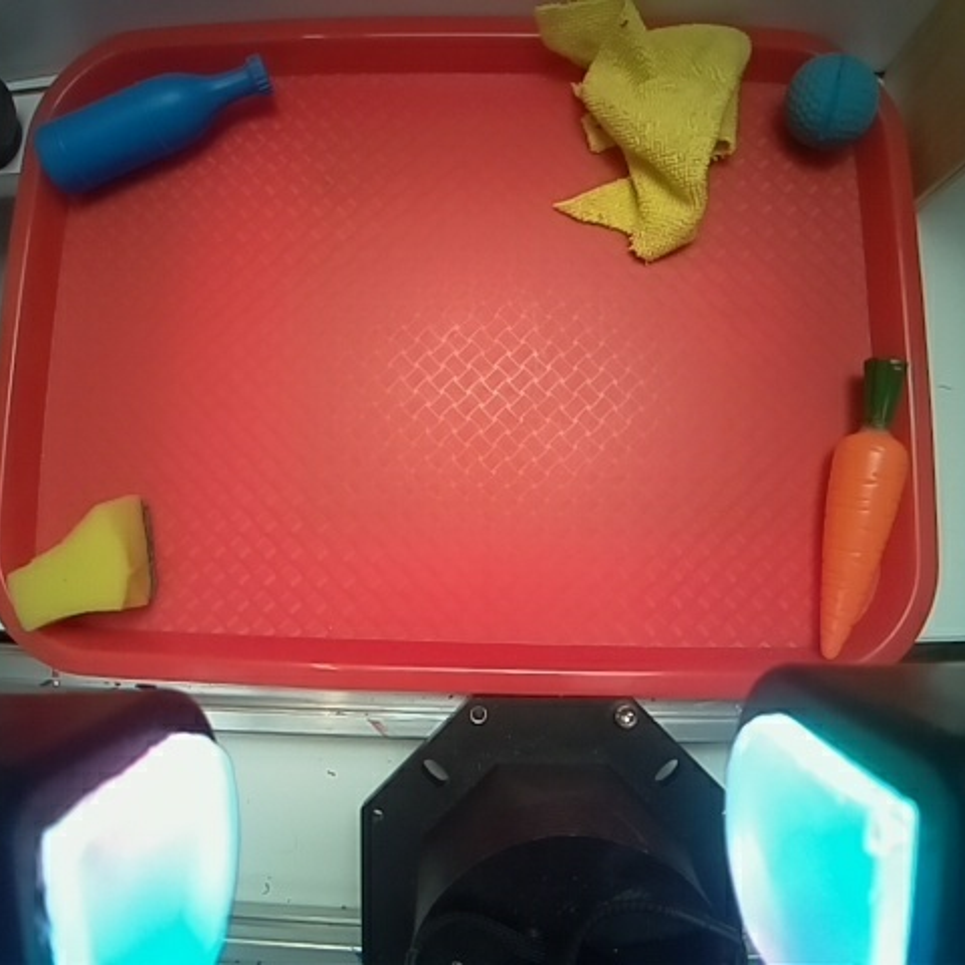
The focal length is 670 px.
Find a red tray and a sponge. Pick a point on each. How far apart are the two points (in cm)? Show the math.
Red tray: at (447, 664), depth ≈ 27.1 cm
Sponge: at (89, 567), depth ≈ 27.0 cm
Difference across the image ≈ 15.3 cm
Depth difference = 27.1 - 27.0 = 0.1 cm
Distance = √(difference across the image² + depth difference²) = √(15.3² + 0.1²) = 15.3 cm
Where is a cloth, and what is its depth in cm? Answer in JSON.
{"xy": [656, 121], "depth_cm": 27.2}
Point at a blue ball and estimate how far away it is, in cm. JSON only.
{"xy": [831, 97], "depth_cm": 26.7}
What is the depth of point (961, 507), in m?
0.283
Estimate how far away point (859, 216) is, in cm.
29.3
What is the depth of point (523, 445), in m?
0.290
